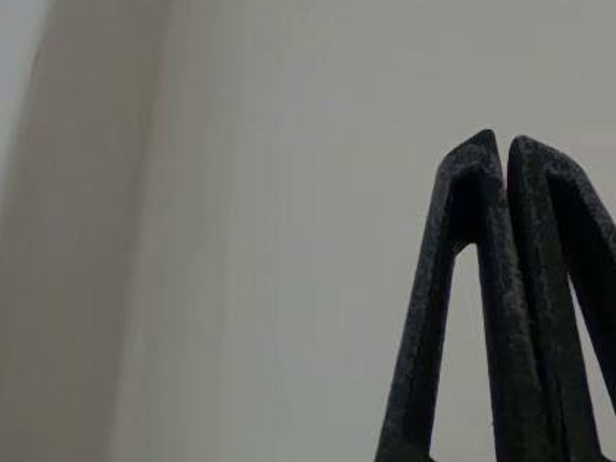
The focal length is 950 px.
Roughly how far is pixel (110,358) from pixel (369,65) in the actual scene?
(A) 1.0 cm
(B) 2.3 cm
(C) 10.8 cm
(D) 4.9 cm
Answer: C
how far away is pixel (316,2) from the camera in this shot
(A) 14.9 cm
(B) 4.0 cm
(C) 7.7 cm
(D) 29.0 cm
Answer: D
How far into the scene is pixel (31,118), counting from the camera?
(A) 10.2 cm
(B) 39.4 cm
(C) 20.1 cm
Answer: C
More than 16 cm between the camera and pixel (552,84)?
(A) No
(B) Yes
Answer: B
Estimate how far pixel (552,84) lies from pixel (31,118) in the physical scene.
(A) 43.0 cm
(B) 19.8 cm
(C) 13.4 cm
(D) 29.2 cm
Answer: C
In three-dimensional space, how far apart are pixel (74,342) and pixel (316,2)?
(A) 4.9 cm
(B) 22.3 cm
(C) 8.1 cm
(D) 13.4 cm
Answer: D
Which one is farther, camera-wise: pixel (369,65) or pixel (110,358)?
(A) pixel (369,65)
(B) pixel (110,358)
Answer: A
